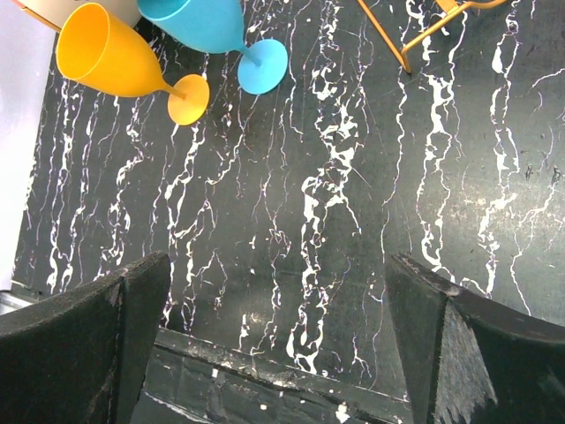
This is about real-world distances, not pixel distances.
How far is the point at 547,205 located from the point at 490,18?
19.4 cm

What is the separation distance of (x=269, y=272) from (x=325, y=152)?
0.506 feet

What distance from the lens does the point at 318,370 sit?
1.340ft

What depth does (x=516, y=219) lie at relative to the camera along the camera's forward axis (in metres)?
0.339

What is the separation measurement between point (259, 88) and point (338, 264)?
0.246 m

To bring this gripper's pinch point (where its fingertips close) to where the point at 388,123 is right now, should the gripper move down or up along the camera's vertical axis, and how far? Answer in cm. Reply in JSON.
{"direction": "up", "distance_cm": 11.4}

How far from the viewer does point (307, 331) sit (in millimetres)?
420

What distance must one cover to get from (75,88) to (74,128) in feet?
0.246

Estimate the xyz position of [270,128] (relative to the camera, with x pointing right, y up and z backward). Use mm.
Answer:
(-14, 104, -478)

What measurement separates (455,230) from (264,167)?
23.1cm

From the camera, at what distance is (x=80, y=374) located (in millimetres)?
88

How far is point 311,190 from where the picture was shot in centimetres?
44.1

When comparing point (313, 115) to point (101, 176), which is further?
point (101, 176)

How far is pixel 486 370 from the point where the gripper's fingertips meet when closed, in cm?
8.9

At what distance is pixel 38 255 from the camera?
67.4 centimetres

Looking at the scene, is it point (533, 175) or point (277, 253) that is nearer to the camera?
point (533, 175)

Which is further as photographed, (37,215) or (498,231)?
(37,215)

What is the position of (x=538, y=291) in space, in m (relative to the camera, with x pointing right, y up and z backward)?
(0.224, -0.070, -0.323)

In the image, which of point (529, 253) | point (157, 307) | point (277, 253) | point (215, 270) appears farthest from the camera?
point (215, 270)

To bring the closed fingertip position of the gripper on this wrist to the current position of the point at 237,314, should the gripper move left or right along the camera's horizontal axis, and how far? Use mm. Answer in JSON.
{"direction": "left", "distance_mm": 51}

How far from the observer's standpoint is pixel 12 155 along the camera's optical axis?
2.344 feet

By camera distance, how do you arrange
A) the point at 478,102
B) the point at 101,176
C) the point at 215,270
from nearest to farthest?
the point at 478,102, the point at 215,270, the point at 101,176

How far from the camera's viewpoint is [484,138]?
36.1 cm

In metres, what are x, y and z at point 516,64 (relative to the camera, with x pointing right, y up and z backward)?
(0.223, 0.141, -0.356)

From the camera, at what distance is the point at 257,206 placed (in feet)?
1.551

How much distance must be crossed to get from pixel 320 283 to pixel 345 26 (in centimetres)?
30.0

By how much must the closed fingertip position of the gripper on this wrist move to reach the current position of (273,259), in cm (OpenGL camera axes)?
(-0.8, -3.7, -30.3)
